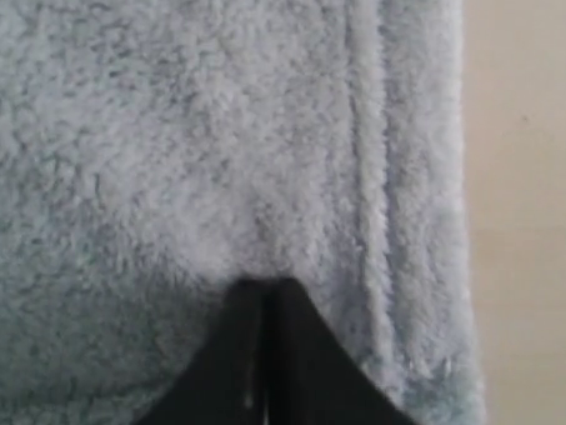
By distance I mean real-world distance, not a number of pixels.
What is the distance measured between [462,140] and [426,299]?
32 millimetres

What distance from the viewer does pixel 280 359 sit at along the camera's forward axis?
9.5 centimetres

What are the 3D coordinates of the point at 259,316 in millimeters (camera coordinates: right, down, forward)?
(-4, 17, 102)

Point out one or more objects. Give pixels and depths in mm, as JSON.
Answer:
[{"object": "towel", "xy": [124, 140], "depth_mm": 106}]

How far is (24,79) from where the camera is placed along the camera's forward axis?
100mm

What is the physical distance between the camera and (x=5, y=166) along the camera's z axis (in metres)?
0.103

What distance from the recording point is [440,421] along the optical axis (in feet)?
0.443

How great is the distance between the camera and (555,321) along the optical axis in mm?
139

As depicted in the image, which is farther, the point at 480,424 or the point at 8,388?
the point at 480,424

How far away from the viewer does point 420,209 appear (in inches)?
4.77

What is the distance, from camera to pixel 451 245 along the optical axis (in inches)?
4.92

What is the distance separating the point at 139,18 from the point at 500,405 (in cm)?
11.2

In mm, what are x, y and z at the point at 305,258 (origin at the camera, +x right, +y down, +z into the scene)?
(4, 9, 119)

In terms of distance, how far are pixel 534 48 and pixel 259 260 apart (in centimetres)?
6.8

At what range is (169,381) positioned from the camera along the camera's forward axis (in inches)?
4.69

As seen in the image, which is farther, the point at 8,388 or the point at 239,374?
the point at 8,388

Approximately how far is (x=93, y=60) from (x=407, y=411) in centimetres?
9.4

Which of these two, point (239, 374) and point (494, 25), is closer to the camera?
point (239, 374)
